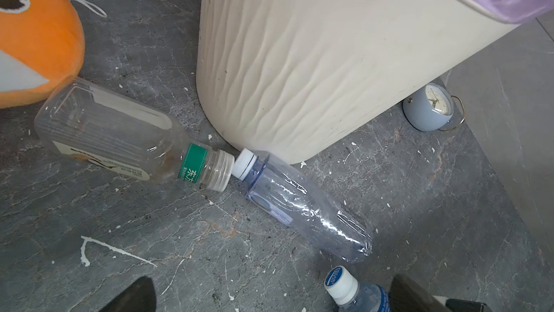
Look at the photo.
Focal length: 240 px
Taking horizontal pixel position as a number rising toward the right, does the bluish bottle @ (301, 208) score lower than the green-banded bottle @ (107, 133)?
No.
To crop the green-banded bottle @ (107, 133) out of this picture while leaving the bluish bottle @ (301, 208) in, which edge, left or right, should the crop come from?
Left.
